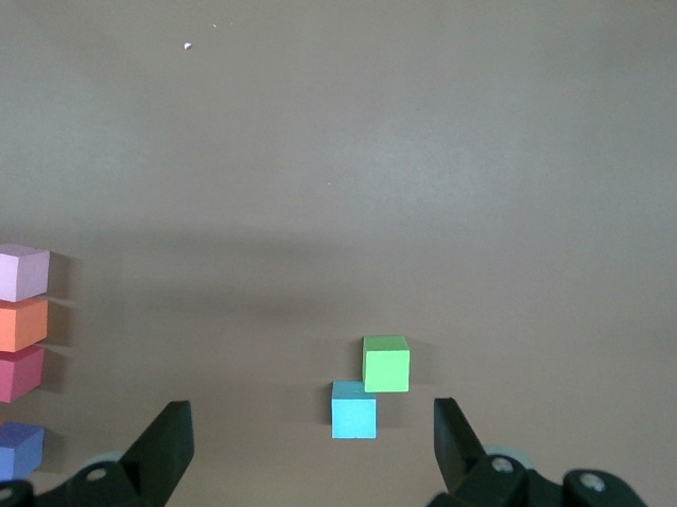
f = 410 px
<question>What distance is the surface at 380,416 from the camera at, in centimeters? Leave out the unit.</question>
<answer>62.3</answer>
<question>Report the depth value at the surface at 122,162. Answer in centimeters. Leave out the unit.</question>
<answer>57.9</answer>
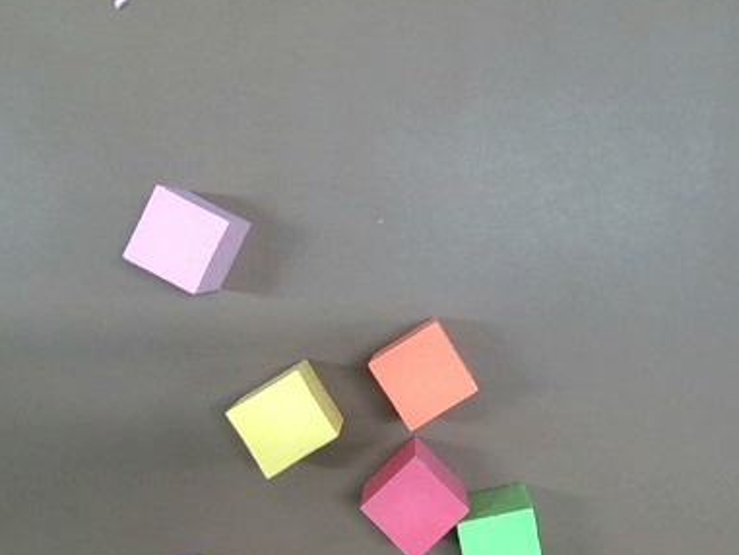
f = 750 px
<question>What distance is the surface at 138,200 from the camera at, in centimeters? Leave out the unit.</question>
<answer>61.8</answer>
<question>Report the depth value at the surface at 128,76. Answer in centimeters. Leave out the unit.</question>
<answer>61.4</answer>
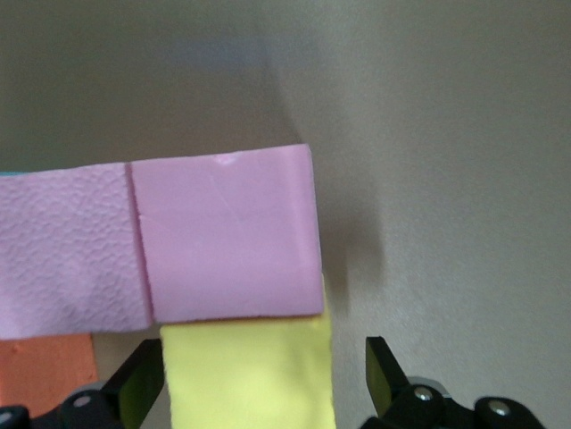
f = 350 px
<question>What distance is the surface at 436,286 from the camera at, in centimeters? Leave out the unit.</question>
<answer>17.9</answer>
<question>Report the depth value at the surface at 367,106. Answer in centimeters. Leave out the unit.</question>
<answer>17.0</answer>
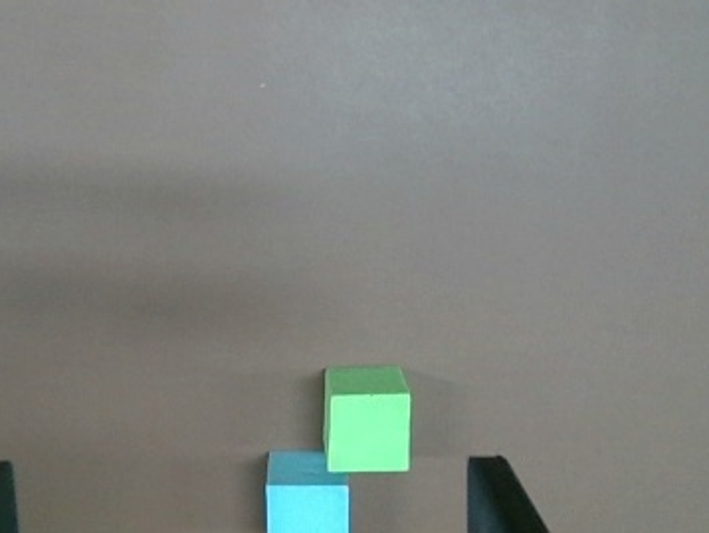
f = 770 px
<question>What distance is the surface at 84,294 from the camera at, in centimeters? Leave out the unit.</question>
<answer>59.5</answer>
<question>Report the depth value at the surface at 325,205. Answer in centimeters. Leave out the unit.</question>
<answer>59.5</answer>
